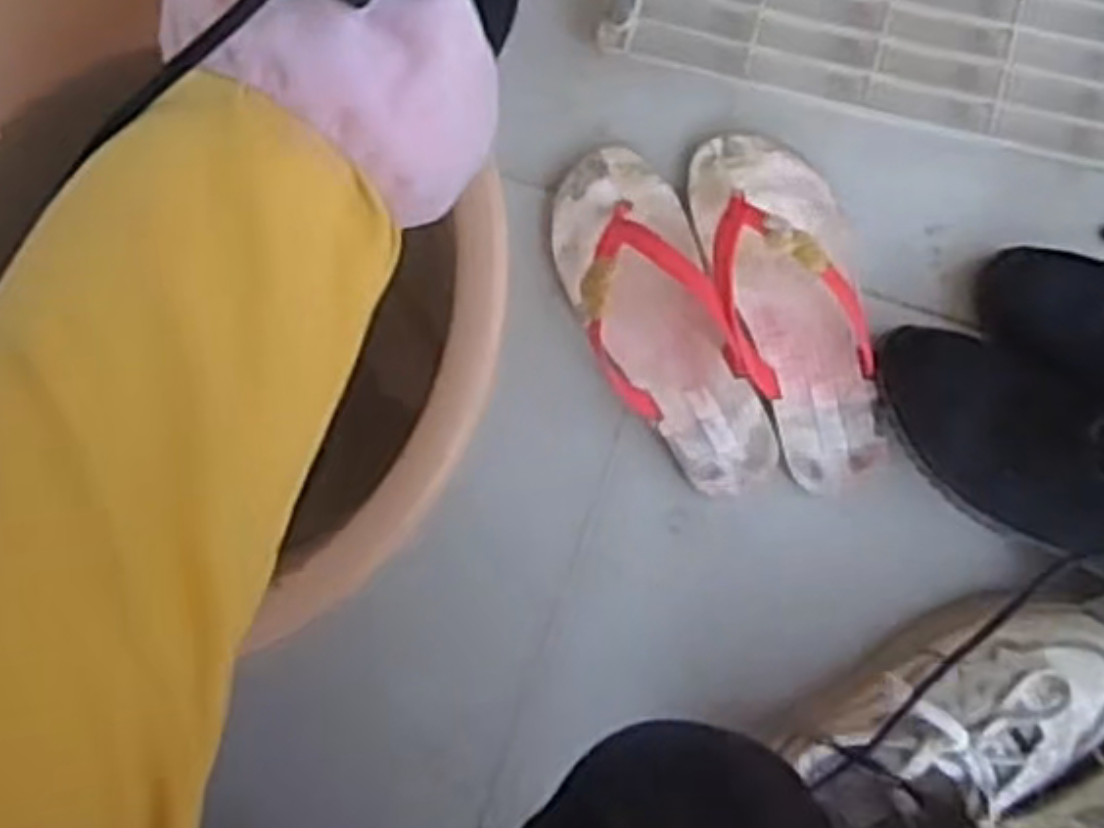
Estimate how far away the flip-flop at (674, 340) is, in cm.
77.6
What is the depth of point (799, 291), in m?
0.750
